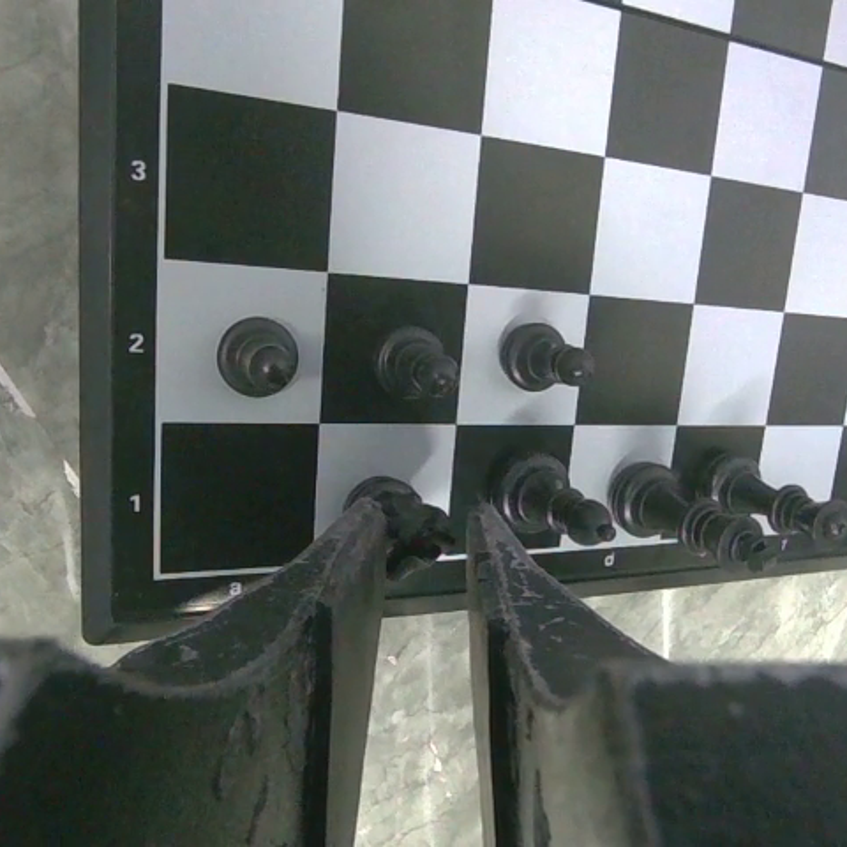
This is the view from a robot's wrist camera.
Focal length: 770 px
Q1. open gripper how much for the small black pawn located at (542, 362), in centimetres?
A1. 1.9 centimetres.

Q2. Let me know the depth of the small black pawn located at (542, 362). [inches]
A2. 6.8 inches.

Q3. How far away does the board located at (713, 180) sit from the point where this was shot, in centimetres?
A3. 18.9 centimetres.

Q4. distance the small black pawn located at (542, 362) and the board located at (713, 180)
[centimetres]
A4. 6.6 centimetres.

